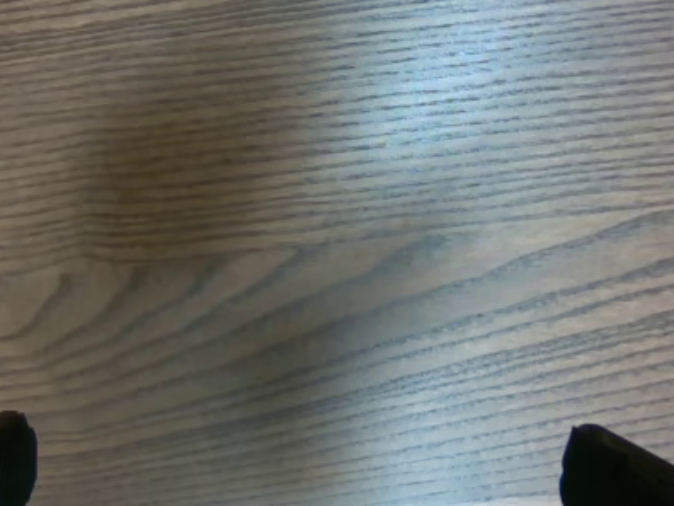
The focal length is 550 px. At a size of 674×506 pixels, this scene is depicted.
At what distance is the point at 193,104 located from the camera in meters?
0.197

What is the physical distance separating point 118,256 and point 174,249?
2.3cm

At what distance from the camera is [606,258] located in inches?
8.43

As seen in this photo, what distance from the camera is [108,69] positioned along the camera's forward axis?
0.193 m

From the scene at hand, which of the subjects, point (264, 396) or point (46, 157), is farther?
point (264, 396)

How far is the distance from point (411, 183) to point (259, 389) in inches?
4.05

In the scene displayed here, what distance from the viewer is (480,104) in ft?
0.654

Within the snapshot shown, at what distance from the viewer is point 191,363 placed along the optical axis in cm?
22.3

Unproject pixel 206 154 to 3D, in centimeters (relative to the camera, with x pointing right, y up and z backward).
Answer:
(-4.8, 3.6, -20.2)

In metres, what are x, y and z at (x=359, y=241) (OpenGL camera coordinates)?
(0.008, 0.005, -0.211)

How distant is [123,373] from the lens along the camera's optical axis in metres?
0.224

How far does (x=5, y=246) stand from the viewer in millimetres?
209

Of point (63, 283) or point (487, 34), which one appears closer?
point (487, 34)

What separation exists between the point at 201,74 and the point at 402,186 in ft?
0.273

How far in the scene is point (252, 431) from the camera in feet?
0.758

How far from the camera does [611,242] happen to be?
21.3cm

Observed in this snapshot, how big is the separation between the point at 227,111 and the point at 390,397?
130mm

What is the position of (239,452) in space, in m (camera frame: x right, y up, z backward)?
(-0.042, -0.085, -0.234)

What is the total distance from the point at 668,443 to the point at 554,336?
0.229 ft

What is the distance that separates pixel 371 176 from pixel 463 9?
2.55 inches

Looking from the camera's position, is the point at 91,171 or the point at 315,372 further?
the point at 315,372
